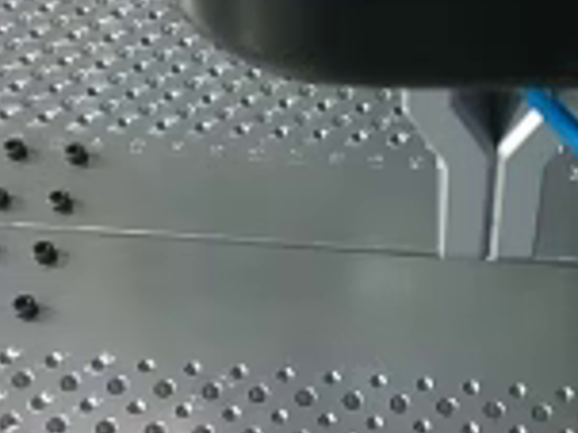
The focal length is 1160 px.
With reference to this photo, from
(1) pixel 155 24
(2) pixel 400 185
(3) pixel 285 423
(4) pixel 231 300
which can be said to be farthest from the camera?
(1) pixel 155 24

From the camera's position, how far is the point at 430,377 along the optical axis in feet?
1.633

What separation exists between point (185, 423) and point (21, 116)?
0.200 metres

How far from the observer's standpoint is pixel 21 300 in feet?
1.739

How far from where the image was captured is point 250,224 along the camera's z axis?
0.554 metres

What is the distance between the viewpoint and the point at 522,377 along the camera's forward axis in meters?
0.495

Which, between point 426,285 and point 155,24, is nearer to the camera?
point 426,285

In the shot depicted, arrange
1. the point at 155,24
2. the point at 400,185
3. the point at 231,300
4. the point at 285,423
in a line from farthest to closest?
the point at 155,24 > the point at 400,185 > the point at 231,300 > the point at 285,423

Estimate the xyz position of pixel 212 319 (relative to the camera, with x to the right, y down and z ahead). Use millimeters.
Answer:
(-34, 46, 523)

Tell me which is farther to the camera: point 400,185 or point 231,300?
point 400,185

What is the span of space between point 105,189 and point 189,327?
92 millimetres

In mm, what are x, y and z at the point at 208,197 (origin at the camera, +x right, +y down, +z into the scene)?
(-38, -9, 567)

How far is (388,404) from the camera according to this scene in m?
0.491

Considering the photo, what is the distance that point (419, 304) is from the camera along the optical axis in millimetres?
521

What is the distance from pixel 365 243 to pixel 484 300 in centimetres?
6.3

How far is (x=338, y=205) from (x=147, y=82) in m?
0.131

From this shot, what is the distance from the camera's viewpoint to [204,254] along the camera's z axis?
54.5 centimetres

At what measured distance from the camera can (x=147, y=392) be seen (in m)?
0.502

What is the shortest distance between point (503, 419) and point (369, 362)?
63 millimetres

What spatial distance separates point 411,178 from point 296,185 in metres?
0.056

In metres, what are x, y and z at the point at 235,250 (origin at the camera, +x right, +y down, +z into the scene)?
(-0.025, 0.016, 0.545)

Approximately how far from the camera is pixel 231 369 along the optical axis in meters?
0.506
